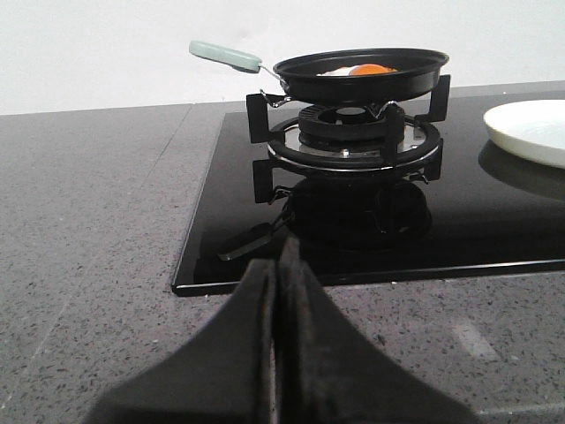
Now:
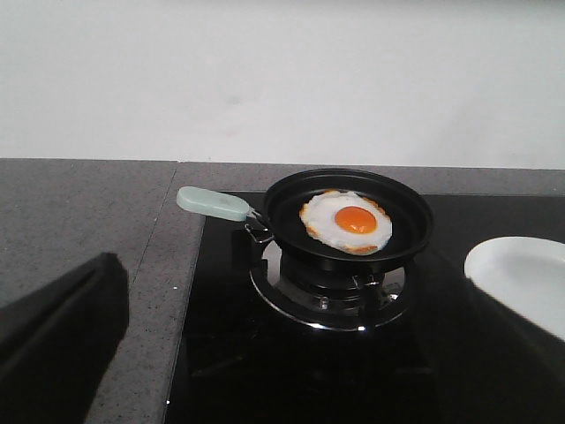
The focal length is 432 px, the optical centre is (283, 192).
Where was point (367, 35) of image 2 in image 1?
out of view
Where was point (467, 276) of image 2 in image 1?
[489, 124]
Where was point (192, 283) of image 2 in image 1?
[212, 160]
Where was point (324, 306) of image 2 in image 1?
[345, 154]
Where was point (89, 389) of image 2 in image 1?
on the gripper
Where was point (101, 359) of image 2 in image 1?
on the gripper
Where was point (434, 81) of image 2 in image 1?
out of view
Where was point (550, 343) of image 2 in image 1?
on the gripper
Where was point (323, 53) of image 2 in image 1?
out of view
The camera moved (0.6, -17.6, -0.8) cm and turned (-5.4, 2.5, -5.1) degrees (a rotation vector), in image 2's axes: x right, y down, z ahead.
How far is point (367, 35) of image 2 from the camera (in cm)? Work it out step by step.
Match in image 1: out of view, so can't triangulate
Estimated depth ≈ 60.7 cm
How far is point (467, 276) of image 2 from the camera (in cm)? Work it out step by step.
Match in image 1: (489, 124)
Lens distortion: small
Corrected for the turn = (489, 124) rotated by (5.4, -2.5, 5.1) degrees = (477, 101)
Shift in y = 101 − 276 = -175 px
Pixels from centre = 101 − 192 = -91 px
Depth = (focal length × move down − pixels from centre × move ahead) / shift = (432 × (-17.6) − (-91) × (-0.8)) / (-175) = (-7603.2 − 72.8) / (-175) = -7676 / (-175) = 43.9 cm
